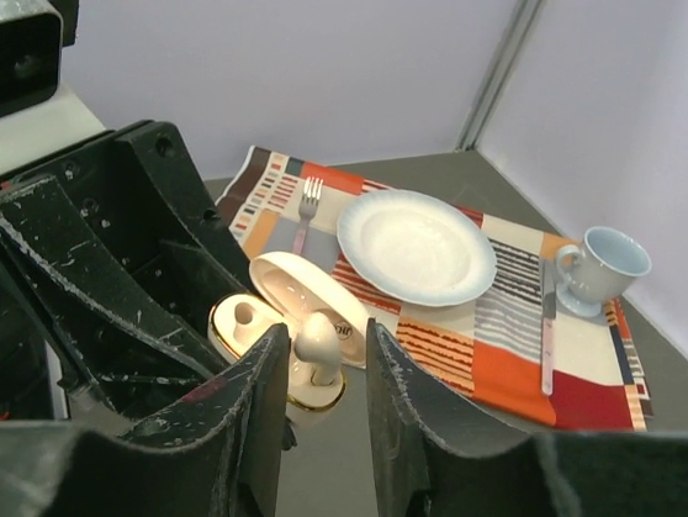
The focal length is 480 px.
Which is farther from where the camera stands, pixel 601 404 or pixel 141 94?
pixel 141 94

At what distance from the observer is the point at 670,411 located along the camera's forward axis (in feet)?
1.84

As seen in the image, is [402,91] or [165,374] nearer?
[165,374]

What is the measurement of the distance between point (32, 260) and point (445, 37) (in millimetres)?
739

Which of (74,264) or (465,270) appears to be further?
(465,270)

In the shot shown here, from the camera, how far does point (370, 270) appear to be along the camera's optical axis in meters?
0.58

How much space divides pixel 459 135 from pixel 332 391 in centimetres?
84.6

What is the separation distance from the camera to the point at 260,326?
168 mm

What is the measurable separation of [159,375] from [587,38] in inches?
30.31

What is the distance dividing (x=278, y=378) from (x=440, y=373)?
0.42m

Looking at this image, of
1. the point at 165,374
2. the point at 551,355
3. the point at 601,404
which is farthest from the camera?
the point at 551,355

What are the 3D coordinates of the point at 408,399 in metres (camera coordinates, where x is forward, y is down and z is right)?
(0.088, 0.026, 0.012)

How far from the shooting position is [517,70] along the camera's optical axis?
0.82 meters

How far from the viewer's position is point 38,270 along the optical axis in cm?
15.5

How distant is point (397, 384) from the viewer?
95 mm

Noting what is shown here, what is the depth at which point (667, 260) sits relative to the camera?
66.2 centimetres

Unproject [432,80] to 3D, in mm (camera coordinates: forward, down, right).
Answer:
(802, -293, 145)

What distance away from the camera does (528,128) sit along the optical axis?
826mm

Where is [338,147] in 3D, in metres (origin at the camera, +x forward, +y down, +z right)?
(0.811, -0.185, -0.009)

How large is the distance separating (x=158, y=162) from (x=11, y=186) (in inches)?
1.90

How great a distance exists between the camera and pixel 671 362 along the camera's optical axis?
62.0cm

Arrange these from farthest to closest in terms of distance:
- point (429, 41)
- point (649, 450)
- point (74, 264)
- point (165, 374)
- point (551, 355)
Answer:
1. point (429, 41)
2. point (551, 355)
3. point (165, 374)
4. point (74, 264)
5. point (649, 450)

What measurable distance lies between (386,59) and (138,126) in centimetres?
61.8
